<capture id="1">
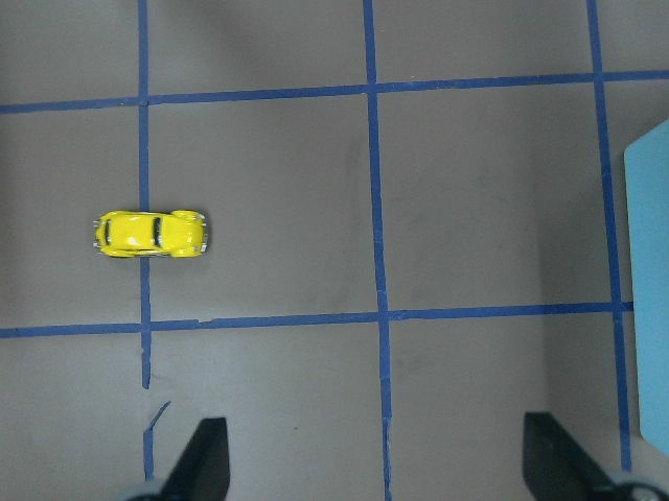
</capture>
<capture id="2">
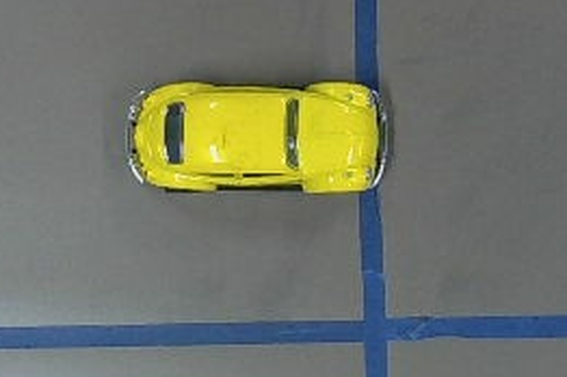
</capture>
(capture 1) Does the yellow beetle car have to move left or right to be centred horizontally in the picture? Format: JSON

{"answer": "right"}

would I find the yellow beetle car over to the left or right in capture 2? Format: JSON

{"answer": "left"}

